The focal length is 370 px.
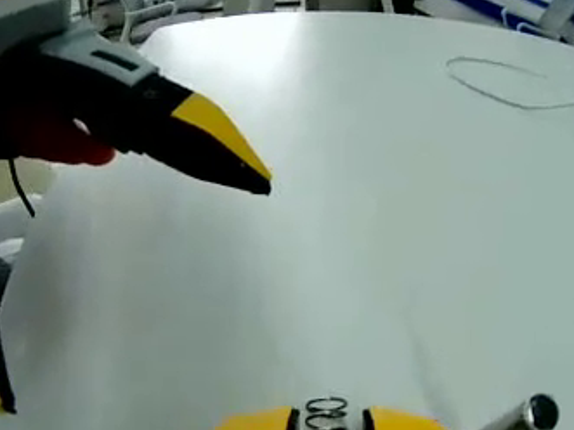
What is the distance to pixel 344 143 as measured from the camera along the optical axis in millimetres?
261

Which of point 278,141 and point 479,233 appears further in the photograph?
point 278,141

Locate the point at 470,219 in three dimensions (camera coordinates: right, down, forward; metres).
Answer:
(0.110, 0.002, 0.200)

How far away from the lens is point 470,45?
0.488m

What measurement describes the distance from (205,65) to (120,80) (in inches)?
11.72

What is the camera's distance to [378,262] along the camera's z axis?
7.04 inches

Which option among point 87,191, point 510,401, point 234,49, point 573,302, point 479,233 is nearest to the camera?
point 510,401

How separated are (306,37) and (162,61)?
0.198 m

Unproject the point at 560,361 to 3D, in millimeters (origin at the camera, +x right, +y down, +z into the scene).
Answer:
(129, 69, 127)

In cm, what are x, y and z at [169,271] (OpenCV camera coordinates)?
(-6.1, 2.8, 18.0)

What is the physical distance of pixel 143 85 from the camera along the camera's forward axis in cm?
13.3

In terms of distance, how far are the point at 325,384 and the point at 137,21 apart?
247.8 cm

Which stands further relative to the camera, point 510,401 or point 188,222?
point 188,222

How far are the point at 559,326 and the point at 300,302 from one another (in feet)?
0.440

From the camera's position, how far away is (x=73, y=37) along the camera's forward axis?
13.9 cm

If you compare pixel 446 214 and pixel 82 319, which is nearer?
pixel 82 319

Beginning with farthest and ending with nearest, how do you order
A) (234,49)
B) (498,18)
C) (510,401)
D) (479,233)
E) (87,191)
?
(498,18), (234,49), (87,191), (479,233), (510,401)

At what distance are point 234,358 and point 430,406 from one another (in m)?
0.084

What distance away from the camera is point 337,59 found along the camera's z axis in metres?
0.395

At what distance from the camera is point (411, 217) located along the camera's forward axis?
0.202 m

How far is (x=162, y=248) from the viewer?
19.1cm

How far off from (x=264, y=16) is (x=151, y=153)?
21.59 inches

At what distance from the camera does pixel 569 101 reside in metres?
0.358
